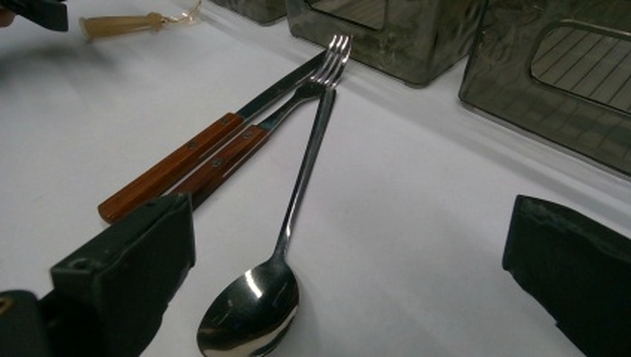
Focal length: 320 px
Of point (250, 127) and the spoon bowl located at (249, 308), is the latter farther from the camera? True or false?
false
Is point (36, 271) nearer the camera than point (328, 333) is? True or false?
false
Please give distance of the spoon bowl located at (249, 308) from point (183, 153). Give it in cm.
10.8
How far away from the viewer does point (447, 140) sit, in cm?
18.8
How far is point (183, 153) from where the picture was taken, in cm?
19.0
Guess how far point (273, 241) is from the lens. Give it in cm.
15.7
